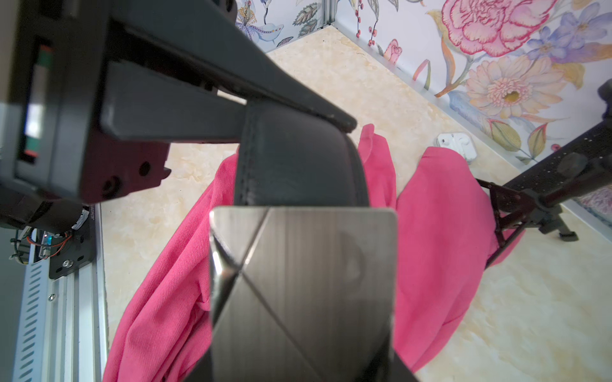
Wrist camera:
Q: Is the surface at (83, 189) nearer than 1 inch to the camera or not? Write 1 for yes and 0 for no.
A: 0
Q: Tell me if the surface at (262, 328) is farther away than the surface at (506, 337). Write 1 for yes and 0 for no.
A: 0
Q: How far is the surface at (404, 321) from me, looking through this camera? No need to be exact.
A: around 11 inches
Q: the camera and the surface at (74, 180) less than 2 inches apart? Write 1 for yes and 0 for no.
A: 0
